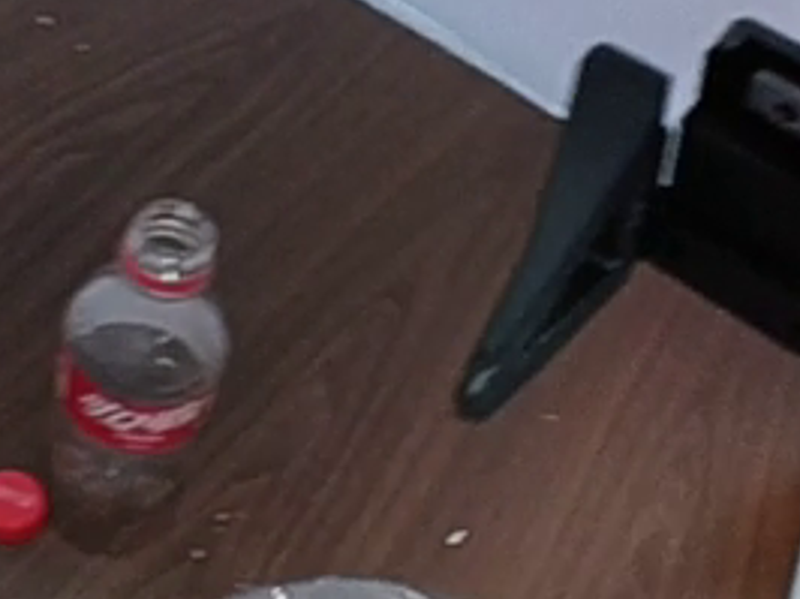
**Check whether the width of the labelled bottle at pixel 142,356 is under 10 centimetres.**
yes

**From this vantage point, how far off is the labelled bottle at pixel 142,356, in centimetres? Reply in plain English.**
The camera sees the labelled bottle at pixel 142,356 at a depth of 34.3 centimetres.

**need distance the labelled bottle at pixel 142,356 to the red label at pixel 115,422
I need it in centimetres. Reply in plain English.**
A string stretched from the labelled bottle at pixel 142,356 to the red label at pixel 115,422 would measure 3.1 centimetres.

